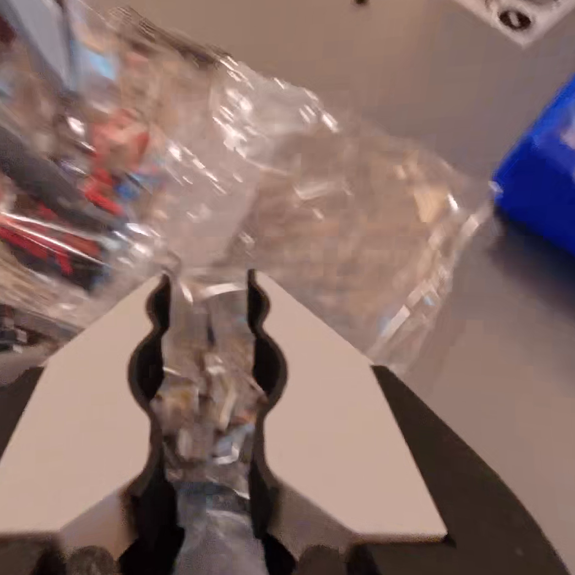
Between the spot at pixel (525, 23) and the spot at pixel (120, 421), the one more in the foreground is the spot at pixel (120, 421).
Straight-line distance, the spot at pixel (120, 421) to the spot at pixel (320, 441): 0.04 metres.
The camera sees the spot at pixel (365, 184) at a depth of 0.23 metres.
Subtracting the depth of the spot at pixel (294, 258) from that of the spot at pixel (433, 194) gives 0.05 metres.
